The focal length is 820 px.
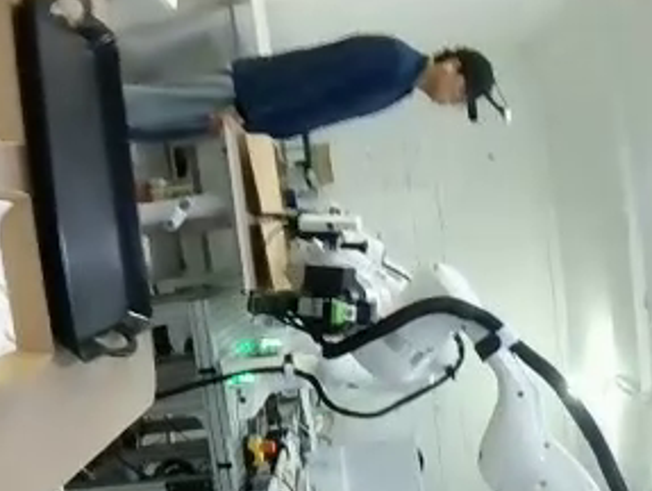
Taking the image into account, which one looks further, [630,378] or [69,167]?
[630,378]

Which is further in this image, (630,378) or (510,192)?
(510,192)

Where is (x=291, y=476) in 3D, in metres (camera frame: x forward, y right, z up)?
(2.876, -0.123, -0.826)

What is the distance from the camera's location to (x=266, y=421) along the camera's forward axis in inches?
110.39

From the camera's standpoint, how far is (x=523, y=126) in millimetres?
4972

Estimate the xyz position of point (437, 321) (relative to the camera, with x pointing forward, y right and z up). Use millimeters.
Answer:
(966, 132, -89)

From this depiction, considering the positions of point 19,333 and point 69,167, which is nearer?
point 19,333

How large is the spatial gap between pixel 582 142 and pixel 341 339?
3.959 metres

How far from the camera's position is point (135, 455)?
2637mm

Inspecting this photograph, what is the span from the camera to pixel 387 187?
498.6 cm

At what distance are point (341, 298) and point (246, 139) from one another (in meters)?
1.662

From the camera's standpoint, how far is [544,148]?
4956 mm

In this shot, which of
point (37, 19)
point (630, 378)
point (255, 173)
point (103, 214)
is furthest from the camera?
point (630, 378)

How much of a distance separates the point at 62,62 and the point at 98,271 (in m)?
0.241

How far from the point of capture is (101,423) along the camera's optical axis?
859mm

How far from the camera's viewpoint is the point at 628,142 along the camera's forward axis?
403.7 centimetres

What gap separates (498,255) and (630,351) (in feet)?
3.516

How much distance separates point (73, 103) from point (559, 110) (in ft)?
14.317

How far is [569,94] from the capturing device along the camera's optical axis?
4676 mm

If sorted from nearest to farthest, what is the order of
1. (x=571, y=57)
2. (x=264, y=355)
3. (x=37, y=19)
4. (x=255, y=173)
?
(x=37, y=19) → (x=255, y=173) → (x=264, y=355) → (x=571, y=57)

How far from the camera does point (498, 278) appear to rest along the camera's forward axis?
16.290 feet

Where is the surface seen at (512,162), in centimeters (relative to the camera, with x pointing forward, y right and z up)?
(497.1, 113.9, 52.6)

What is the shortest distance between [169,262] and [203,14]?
1.842 m
